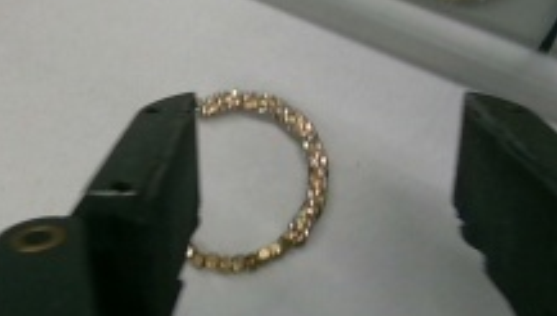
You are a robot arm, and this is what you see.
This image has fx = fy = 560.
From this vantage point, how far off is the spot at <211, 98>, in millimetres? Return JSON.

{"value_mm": 141}

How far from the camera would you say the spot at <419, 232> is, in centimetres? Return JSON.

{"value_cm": 12.4}

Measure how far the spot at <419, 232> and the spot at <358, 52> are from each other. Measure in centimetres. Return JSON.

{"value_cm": 4.8}

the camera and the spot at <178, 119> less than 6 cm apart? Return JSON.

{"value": false}

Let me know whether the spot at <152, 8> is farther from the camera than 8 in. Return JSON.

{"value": false}

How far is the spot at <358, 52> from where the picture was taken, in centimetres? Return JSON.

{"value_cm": 14.3}

